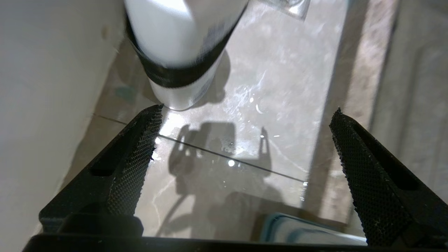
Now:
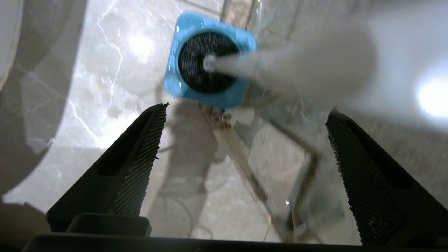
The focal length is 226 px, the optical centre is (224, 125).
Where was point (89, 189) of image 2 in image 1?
on the gripper
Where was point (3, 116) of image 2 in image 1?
out of view
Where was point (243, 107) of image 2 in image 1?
out of view
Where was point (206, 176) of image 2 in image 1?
out of view
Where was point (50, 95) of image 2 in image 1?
out of view
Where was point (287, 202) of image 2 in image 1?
out of view
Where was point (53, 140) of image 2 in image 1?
out of view
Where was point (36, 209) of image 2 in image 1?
out of view
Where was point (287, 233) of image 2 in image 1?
out of view
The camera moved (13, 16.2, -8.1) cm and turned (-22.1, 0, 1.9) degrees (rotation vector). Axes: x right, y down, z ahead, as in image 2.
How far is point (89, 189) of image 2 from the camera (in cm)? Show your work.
In image 1: it moves with the camera, so can't triangulate
Estimated depth ≈ 6.7 cm
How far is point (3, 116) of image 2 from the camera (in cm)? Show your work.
In image 1: out of view, so can't triangulate
Estimated depth ≈ 40.5 cm
